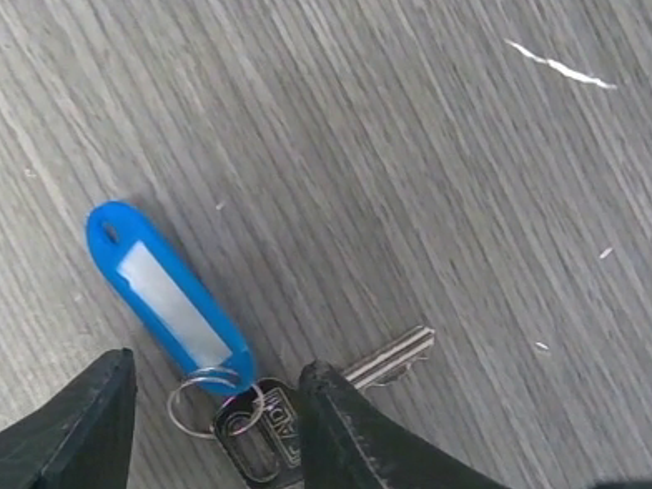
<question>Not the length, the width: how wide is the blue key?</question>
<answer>Approximately 0.5 inches.</answer>
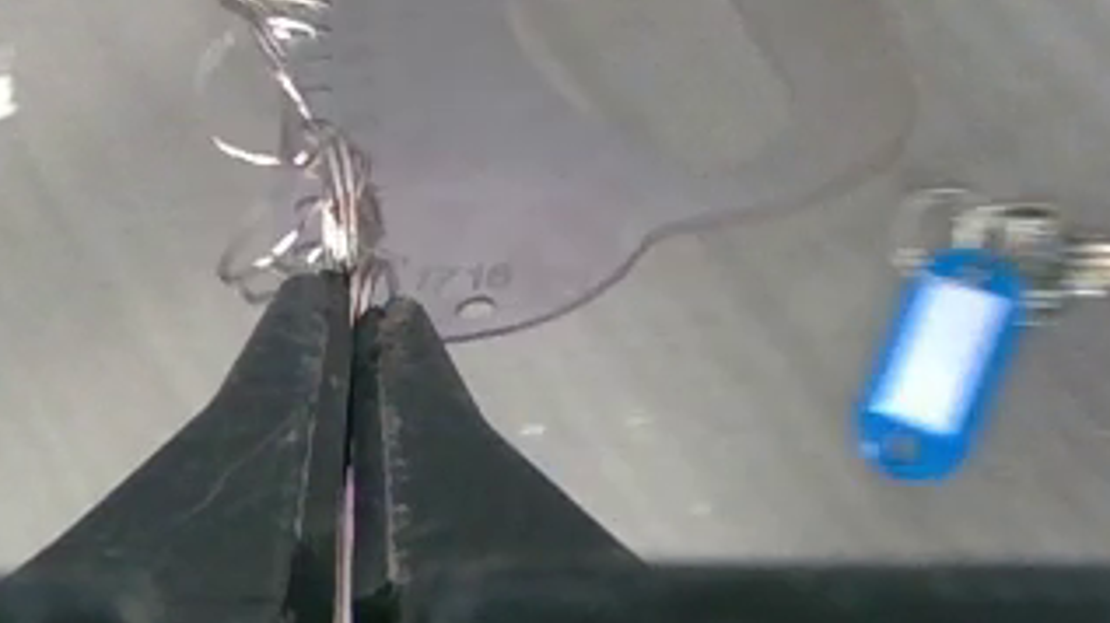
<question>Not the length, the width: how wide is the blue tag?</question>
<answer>Approximately 0.9 inches.</answer>
